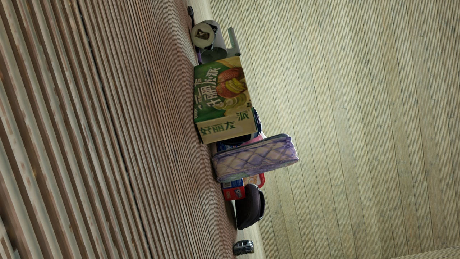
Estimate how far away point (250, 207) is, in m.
0.89
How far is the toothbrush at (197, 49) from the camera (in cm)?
90.6
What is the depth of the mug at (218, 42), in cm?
96.2
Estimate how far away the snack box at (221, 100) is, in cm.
71.4
